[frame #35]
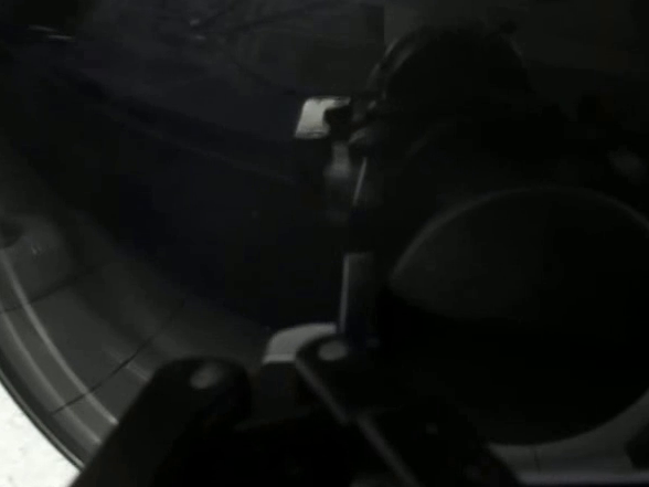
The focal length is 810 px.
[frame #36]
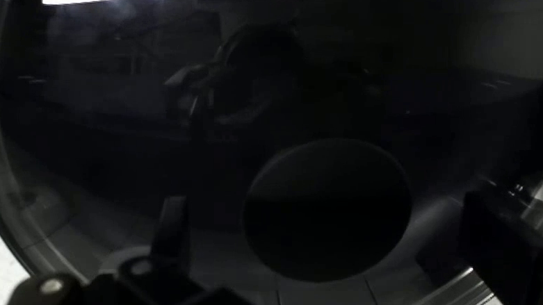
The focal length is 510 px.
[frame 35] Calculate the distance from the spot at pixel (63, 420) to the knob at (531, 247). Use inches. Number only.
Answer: 5.9
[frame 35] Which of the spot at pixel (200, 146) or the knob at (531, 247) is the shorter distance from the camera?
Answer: knob at (531, 247)
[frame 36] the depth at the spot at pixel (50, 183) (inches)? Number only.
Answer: 9.2
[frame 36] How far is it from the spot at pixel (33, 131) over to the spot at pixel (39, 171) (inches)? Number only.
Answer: 0.8
